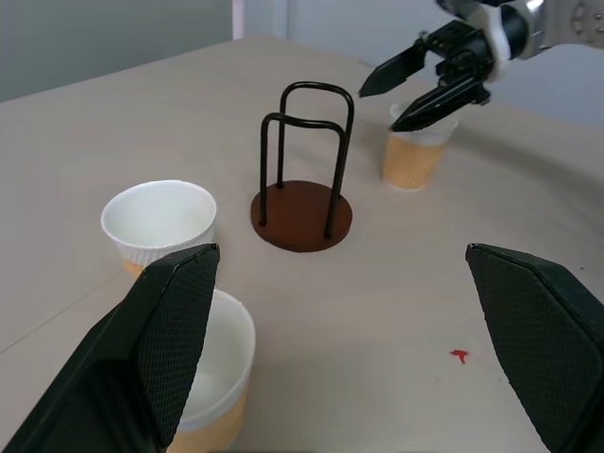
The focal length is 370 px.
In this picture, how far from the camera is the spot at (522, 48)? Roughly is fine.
Roughly 13 in from the viewpoint.
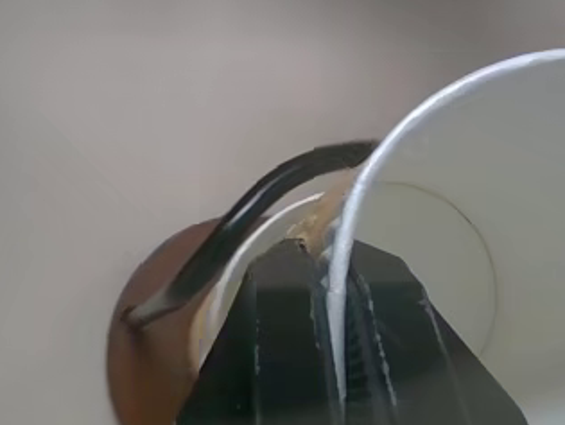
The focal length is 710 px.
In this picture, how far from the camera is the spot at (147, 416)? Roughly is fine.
Roughly 10 in from the viewpoint.
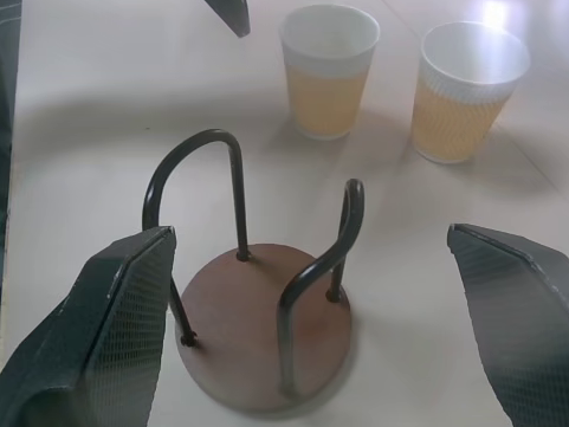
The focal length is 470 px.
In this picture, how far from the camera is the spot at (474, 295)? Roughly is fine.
Roughly 4 in from the viewpoint.
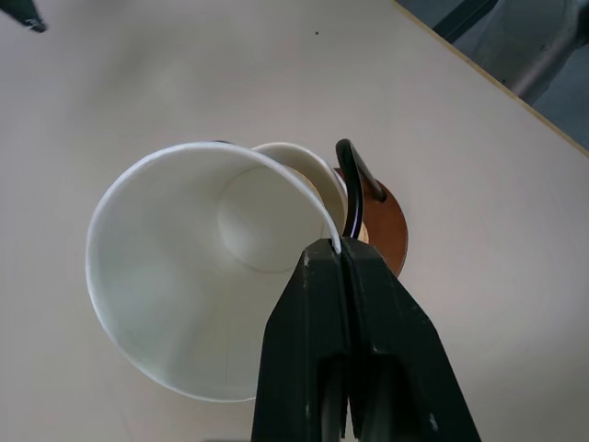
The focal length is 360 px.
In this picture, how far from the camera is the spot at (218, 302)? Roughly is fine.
Roughly 6 in from the viewpoint.
